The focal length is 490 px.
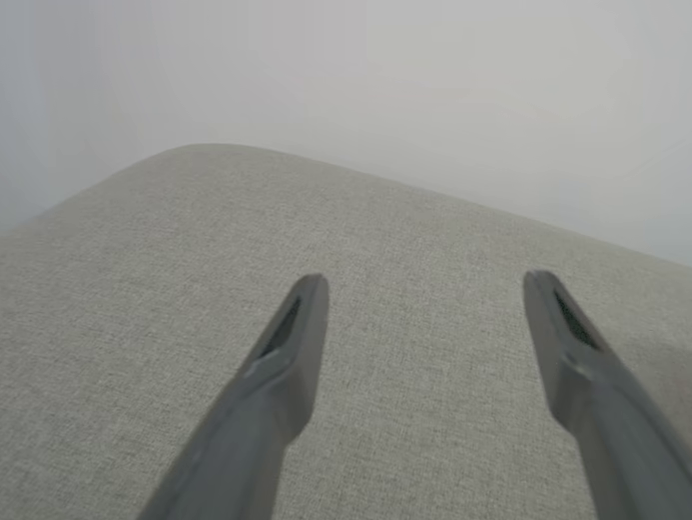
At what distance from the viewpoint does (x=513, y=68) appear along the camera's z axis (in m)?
0.569

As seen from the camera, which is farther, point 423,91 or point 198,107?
point 198,107

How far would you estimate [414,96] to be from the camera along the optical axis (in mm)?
625

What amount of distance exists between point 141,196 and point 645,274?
442mm

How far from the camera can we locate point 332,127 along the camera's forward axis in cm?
68.4

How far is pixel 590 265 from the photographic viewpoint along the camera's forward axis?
0.405 metres

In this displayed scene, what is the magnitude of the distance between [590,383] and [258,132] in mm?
706

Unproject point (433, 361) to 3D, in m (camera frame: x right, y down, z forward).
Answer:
(0.051, 0.060, 0.284)

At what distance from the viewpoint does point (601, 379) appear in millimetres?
69

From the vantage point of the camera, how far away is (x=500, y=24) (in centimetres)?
55.1

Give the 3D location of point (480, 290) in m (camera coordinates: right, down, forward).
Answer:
(0.097, 0.022, 0.345)

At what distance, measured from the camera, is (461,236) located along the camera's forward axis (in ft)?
1.367

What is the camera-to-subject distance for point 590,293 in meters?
0.358

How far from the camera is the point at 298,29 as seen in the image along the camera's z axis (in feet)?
2.077

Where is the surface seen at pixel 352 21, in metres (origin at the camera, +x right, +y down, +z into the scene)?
(0.008, -0.296, 0.604)

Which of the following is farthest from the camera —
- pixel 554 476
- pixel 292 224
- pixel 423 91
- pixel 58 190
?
pixel 58 190

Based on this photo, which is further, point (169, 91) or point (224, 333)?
point (169, 91)

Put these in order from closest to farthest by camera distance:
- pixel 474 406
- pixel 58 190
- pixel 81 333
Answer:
pixel 474 406
pixel 81 333
pixel 58 190

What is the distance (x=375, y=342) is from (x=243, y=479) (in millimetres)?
229

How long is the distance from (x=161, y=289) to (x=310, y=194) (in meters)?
0.174

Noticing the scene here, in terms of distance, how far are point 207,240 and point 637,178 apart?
0.532 metres

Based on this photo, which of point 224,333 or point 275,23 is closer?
point 224,333

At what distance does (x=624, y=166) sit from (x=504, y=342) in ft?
1.382
